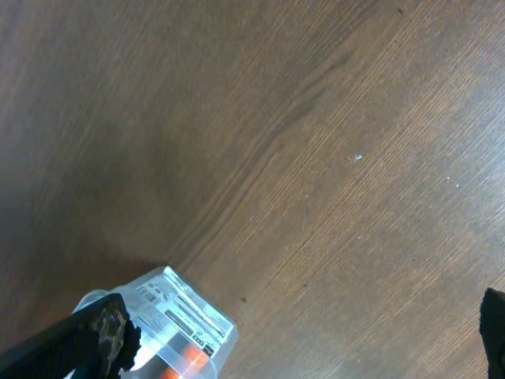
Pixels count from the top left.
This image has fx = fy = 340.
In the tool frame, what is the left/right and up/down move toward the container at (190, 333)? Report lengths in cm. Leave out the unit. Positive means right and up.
(-8.9, -16.7)
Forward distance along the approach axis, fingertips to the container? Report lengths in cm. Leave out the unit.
14.5
